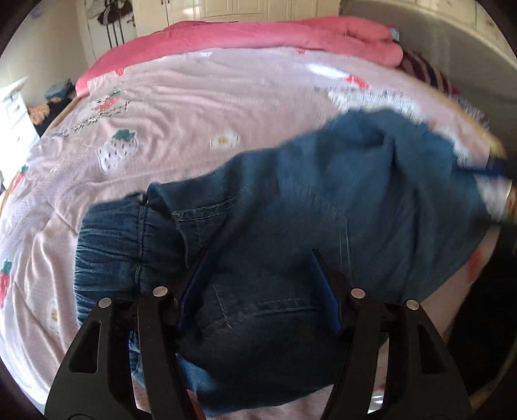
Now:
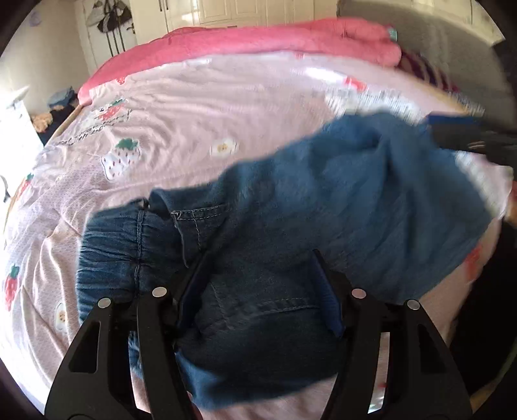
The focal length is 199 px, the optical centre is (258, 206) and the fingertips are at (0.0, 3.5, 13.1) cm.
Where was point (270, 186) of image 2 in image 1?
[273, 183]
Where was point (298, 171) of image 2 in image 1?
[303, 166]
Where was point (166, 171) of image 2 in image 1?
[164, 163]
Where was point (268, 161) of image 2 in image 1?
[273, 152]
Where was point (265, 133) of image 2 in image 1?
[267, 127]
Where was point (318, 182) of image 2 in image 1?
[323, 178]
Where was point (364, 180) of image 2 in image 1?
[369, 177]
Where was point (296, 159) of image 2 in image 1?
[302, 151]
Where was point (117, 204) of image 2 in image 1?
[112, 198]
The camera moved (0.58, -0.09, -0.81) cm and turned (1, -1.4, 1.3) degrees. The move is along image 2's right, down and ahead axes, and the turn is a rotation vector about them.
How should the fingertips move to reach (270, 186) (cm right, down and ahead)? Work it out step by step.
Match in image 1: (273, 183)
Lens distortion: small
Corrected for the turn = (273, 183) rotated by (-1, 1.4, -1.3) degrees = (277, 186)
Disparity in x = 277 − 270 = 7 px, too small to triangulate
Depth ≈ 13.7 cm
Right of the camera = (x − centre x) × depth / focal length = (270 − 258) × 13.7 / 199 = 0.8 cm
Down from the camera = (y − centre y) × depth / focal length = (186 − 206) × 13.7 / 199 = -1.4 cm
Offset = (right, down, depth) − fingertips = (0.8, -1.4, 13.7) − (0.0, 3.5, 13.1) = (0.8, -4.9, 0.6) cm
Would the fingertips close on that exact spot? no
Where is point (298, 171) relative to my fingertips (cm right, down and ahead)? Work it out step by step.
Match in image 1: (303, 166)
Lens distortion: too large to triangulate
Depth ≈ 14.3 cm
Right of the camera ≈ 3.0 cm
Down from the camera ≈ -2.6 cm
Offset = (right, down, depth) − fingertips = (3.0, -2.6, 14.3) − (0.0, 3.5, 13.1) = (3.0, -6.1, 1.2) cm
Would the fingertips close on that exact spot? no
